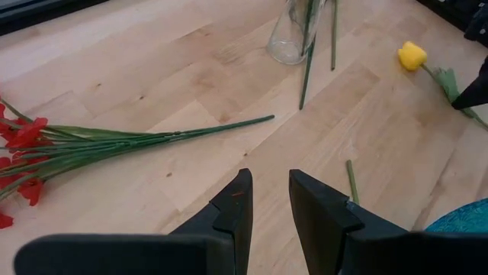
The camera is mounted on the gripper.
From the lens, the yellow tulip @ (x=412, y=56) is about 40 centimeters away.
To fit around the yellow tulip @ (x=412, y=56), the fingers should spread 4 centimeters.
